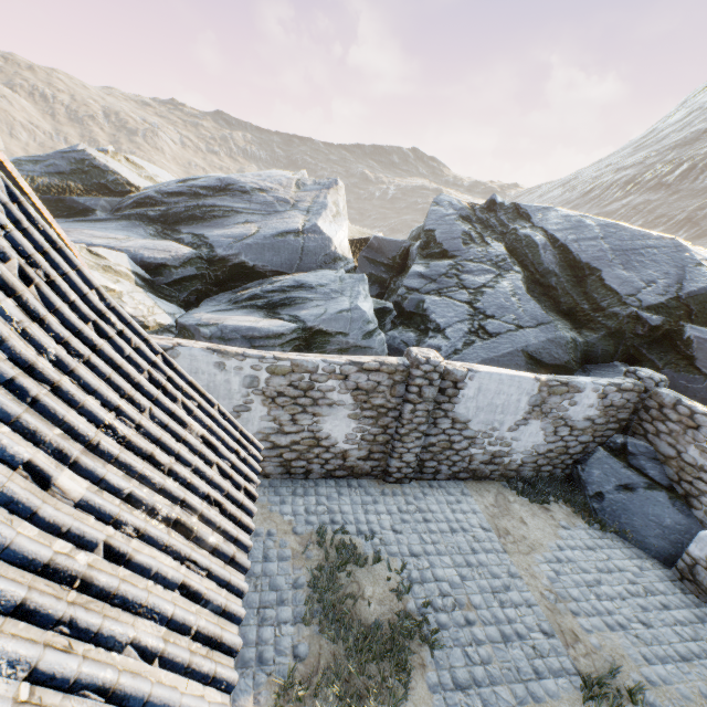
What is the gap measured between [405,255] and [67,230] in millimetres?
14701

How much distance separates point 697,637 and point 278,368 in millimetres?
8729

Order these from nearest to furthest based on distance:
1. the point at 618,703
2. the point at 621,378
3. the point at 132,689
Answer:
1. the point at 132,689
2. the point at 618,703
3. the point at 621,378

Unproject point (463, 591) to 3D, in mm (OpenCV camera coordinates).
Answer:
(1919, 4156, 6172)

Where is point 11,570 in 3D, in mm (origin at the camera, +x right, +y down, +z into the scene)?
(-1629, 1034, 1685)

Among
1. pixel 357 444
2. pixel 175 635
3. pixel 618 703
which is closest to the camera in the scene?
pixel 175 635

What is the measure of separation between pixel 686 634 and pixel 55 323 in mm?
10059

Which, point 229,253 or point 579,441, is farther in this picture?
point 229,253

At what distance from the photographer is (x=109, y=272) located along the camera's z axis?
11602mm

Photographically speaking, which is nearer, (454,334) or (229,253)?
(454,334)

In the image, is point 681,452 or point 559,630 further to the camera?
point 681,452

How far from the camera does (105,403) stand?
2.65 m

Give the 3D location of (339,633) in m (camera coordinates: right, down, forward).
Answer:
(-0.20, 4.16, 5.25)

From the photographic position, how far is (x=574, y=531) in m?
7.89

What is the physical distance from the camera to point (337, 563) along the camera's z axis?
6129 mm

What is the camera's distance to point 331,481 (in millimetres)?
8125

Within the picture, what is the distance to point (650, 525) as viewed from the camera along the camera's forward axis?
310 inches

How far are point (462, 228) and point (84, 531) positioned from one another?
16255 mm

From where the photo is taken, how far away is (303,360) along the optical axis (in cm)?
694

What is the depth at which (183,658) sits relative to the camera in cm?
202

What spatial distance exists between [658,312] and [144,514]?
13700mm

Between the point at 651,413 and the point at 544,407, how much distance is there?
270cm

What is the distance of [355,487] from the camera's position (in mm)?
8047
